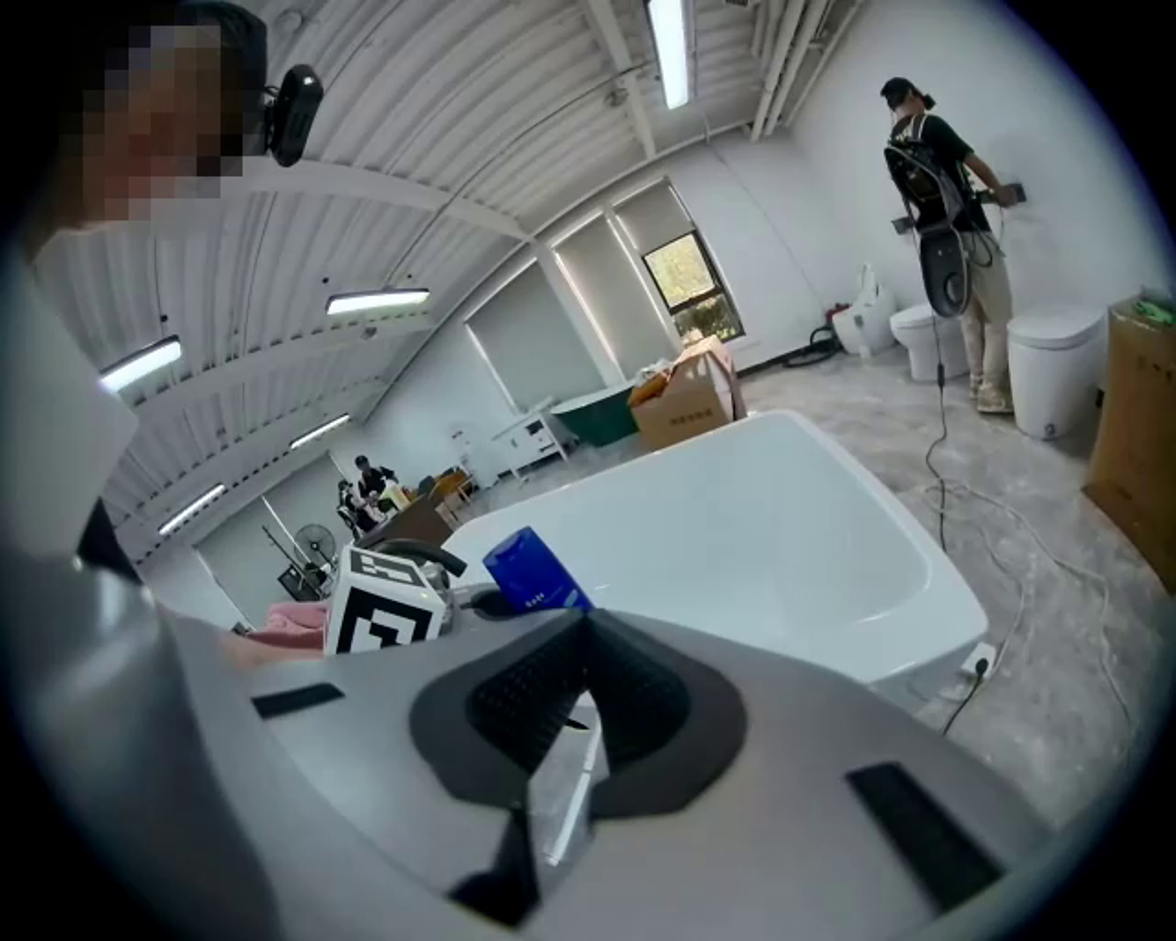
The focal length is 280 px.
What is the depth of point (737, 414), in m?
1.935
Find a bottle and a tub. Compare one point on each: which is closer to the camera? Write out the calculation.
Bottle: at (535, 570), depth ≈ 21.7 cm
Tub: at (789, 535), depth ≈ 63.9 cm
Compare the depths: 21.7 < 63.9
Closer: bottle
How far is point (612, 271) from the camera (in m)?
2.975
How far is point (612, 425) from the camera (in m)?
3.270
